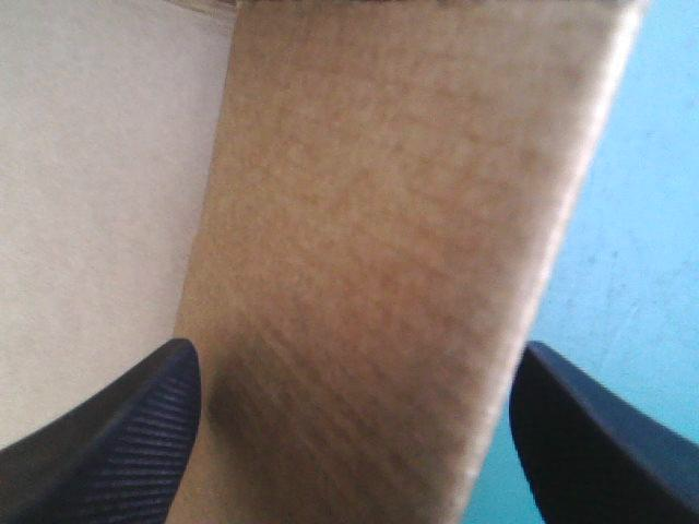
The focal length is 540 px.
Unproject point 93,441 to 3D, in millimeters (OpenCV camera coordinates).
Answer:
(-37, 29, 78)

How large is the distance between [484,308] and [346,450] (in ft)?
0.114

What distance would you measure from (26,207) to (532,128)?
0.532ft

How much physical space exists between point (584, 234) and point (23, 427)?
0.195m

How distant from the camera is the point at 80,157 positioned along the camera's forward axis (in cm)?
16.5

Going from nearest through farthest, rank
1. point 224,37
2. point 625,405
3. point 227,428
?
point 625,405 → point 227,428 → point 224,37

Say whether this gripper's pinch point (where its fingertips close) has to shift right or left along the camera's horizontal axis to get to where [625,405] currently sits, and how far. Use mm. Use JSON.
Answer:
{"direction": "right", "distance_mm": 45}

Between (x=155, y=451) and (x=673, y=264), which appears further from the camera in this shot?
(x=673, y=264)

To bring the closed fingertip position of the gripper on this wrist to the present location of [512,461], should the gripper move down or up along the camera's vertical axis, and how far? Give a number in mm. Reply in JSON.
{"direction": "down", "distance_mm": 44}

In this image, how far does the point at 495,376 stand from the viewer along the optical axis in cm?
6.1

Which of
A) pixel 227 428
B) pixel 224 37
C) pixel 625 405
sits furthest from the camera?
pixel 224 37

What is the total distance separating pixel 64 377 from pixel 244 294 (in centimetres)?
9.9

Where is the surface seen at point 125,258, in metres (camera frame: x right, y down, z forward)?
(-0.071, 0.007, 0.171)

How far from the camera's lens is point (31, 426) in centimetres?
18.4

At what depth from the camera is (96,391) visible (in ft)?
0.593

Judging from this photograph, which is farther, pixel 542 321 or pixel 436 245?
pixel 542 321

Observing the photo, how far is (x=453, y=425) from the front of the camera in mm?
64

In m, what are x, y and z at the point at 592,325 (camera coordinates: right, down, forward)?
(0.078, 0.028, 0.173)

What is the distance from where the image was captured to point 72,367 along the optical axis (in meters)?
0.179

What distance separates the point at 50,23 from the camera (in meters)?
0.157

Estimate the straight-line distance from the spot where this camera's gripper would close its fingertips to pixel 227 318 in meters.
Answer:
0.033

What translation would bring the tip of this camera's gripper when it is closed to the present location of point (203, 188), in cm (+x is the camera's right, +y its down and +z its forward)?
(-4.6, -4.7, 4.3)

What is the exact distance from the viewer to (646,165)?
162 millimetres

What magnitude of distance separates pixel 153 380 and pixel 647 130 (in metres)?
0.149

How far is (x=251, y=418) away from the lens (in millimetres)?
109

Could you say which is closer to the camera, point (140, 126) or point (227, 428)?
point (227, 428)
